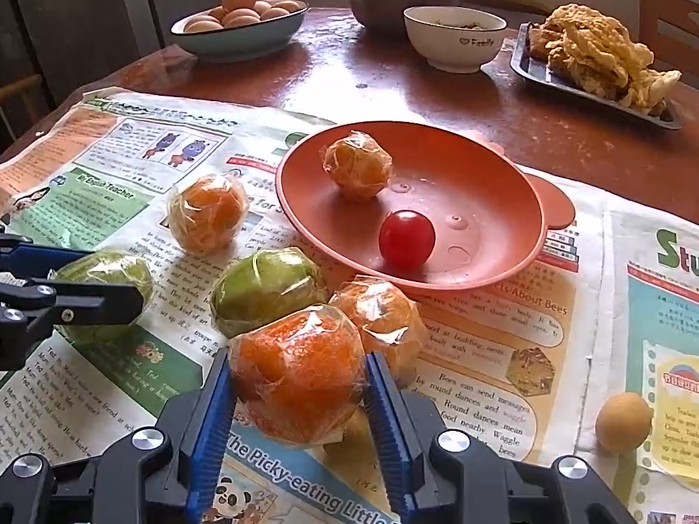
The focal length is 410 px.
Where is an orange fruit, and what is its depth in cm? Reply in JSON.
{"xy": [298, 370], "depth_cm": 10.5}
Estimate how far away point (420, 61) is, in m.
0.419
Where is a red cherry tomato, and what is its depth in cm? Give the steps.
Location: (406, 234)
Edge pixels: (379, 236), (434, 244)
Apparent size = √((434 - 379)² + (244 - 236)²) = 56 px
Physical size ≈ 2.8 cm
Distance from the camera = focal length × physical size / apparent size = 410 × 2.8 / 56 = 20.5 cm
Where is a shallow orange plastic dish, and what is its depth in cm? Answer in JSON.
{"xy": [492, 214], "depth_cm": 21.7}
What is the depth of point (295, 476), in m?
0.143
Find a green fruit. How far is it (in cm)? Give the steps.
Location: (265, 286)
Edge pixels: (211, 307), (317, 266)
Apparent size = √((317 - 211)² + (307 - 266)²) = 114 px
Physical size ≈ 4.8 cm
Distance from the camera = focal length × physical size / apparent size = 410 × 4.8 / 114 = 17.3 cm
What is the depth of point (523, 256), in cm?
17.3
